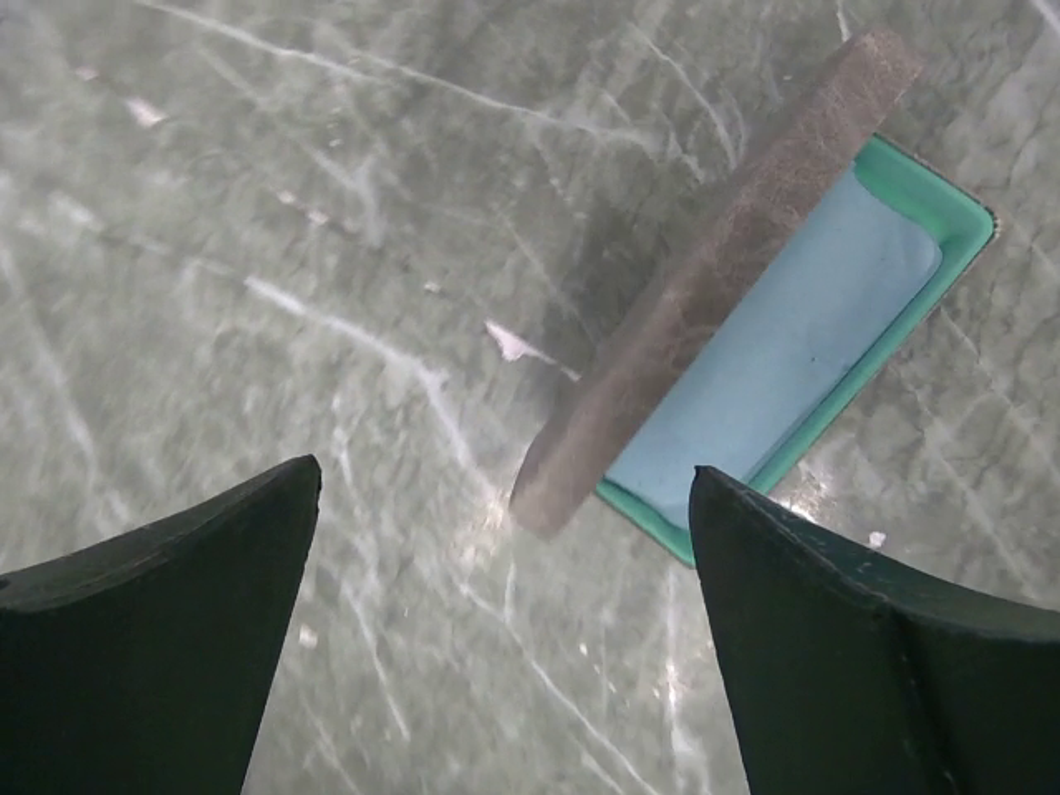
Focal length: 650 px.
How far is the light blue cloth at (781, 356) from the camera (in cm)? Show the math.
True span ≈ 13.8 cm
Edge pixels: (659, 511), (895, 214)
Apparent span = √((895 - 659)² + (511 - 214)²) = 379 px
Depth = focal length × true span / apparent span = 650 × 13.8 / 379 = 23.7 cm
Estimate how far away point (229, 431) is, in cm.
30.4
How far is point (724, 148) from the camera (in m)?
0.238
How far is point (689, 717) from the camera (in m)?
0.277
